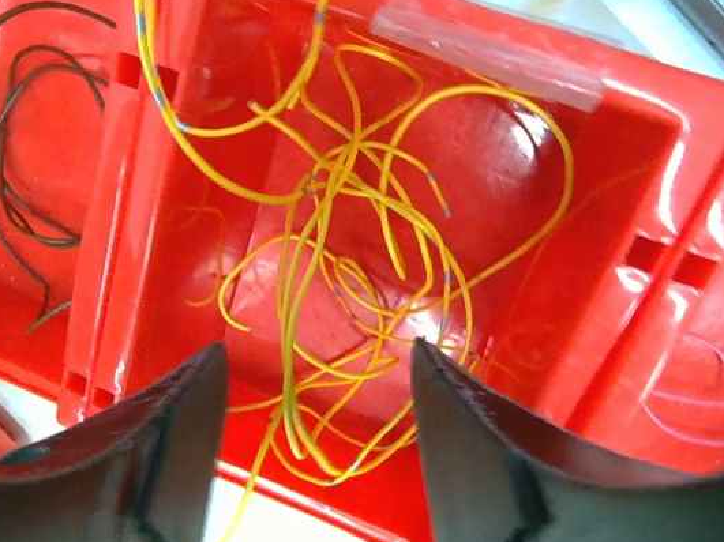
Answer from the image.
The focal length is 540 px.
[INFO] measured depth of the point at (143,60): 11.2 centimeters
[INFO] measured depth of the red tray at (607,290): 11.6 centimeters
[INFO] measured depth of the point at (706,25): 17.5 centimeters
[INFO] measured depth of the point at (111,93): 12.2 centimeters
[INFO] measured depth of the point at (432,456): 10.8 centimeters
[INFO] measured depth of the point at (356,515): 18.8 centimeters
